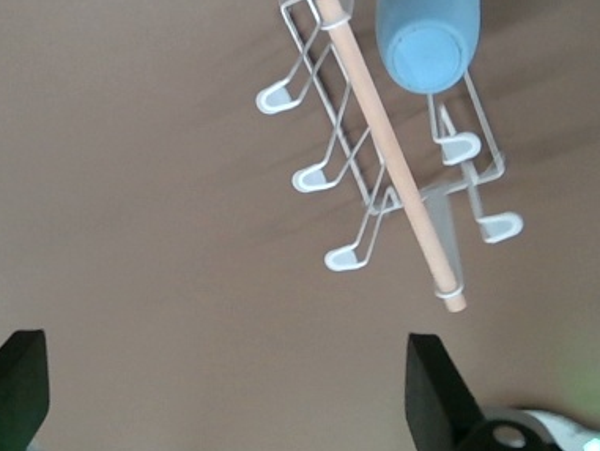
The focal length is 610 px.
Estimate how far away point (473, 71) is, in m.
0.553
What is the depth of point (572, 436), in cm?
67.8
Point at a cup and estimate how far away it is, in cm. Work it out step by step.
Position in the image: (429, 26)
Endpoints: (375, 25), (479, 25)
Apparent span = 479 - 375 = 104 px
Real span ~ 7.0 cm
Depth = focal length * real span / apparent span = 610 * 7.0 / 104 = 41.1 cm
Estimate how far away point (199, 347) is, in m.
0.745
